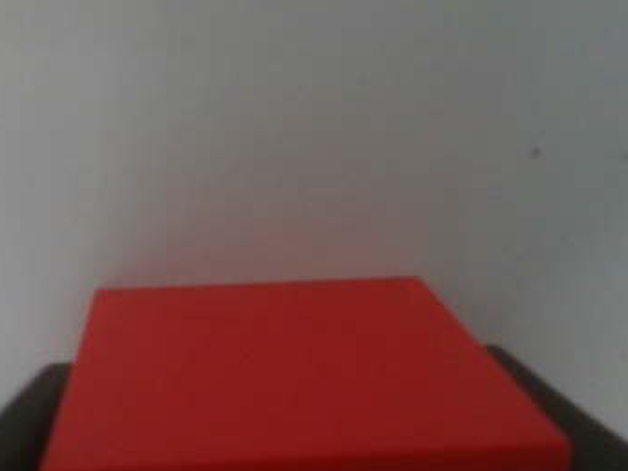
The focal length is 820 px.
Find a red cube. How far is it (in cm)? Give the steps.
Position in the image: (287, 409)
Edges: (61, 408), (535, 408)
Apparent size = 535 - 61 = 474 px
True size: about 5.5 cm
Distance from the camera = focal length * true size / apparent size = 820 * 5.5 / 474 = 9.5 cm
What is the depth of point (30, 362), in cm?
12.6
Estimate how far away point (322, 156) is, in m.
0.123
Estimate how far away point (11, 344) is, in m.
0.124
